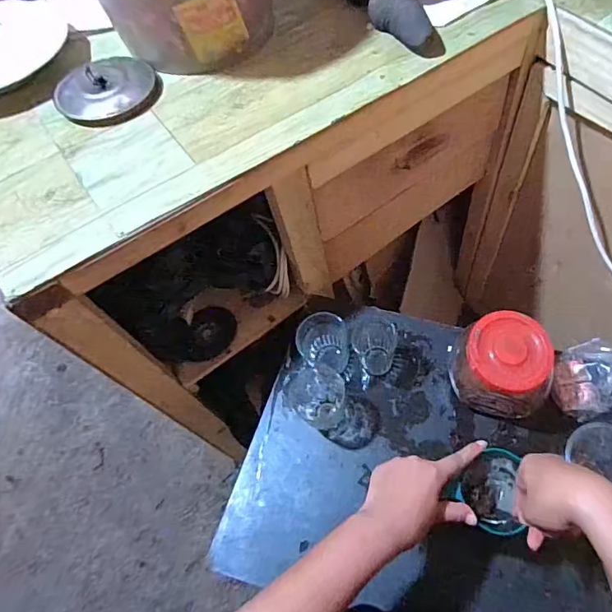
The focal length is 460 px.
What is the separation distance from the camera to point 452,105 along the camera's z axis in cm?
66.2

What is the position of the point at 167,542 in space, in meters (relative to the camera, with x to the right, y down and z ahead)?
(-0.353, 0.630, 1.413)

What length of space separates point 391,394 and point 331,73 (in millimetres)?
460

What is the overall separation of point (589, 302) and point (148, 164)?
0.86m

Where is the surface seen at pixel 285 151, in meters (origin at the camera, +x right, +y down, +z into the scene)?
(-0.021, -0.184, 0.547)

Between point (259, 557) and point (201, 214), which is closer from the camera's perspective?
point (201, 214)

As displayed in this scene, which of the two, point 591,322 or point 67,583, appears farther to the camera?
point 67,583

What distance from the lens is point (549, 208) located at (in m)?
0.86

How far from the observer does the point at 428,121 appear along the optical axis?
2.136 feet

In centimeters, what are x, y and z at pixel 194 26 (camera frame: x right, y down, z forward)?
(-13.2, -34.4, 56.9)

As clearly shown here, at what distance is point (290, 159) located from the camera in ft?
1.84

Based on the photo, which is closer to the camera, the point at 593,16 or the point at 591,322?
the point at 593,16

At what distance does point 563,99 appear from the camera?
2.117ft

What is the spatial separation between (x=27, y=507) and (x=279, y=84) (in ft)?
4.69

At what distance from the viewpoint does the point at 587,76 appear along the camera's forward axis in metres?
0.61

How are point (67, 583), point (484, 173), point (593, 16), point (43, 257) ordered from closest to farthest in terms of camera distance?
1. point (43, 257)
2. point (593, 16)
3. point (484, 173)
4. point (67, 583)

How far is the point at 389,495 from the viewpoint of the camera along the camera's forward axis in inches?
18.54

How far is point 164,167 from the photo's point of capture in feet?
1.81

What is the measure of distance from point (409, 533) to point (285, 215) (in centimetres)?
40.1

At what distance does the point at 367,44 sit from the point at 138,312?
1.576 ft

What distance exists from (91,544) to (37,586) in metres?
0.15

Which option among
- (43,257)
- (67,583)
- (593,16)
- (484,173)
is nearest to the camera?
(43,257)

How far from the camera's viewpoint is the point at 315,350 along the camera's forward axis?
70.3 centimetres
